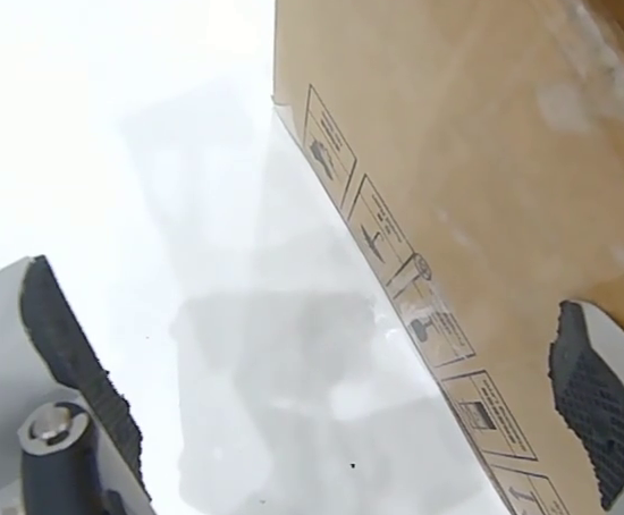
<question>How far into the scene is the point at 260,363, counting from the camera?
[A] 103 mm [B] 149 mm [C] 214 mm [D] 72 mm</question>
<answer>[C]</answer>
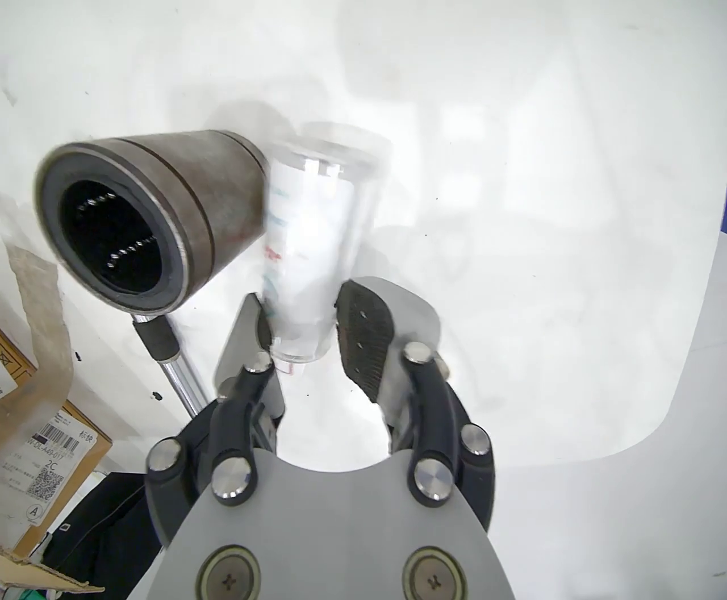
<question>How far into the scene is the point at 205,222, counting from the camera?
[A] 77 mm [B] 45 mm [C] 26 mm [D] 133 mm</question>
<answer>[A]</answer>
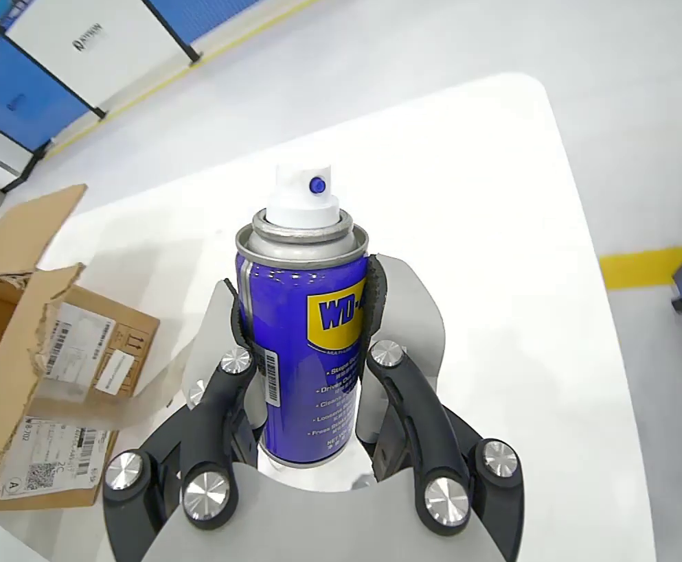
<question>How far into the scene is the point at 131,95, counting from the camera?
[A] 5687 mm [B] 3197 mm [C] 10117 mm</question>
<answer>[B]</answer>
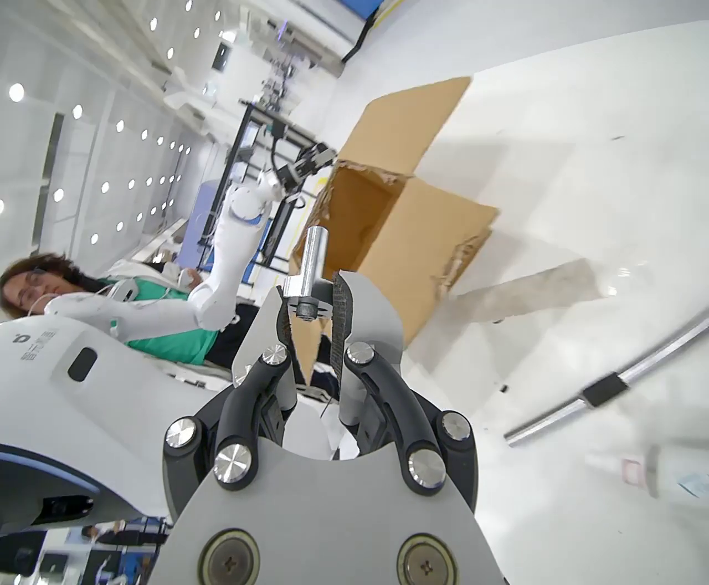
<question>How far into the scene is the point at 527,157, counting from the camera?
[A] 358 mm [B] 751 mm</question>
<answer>[A]</answer>
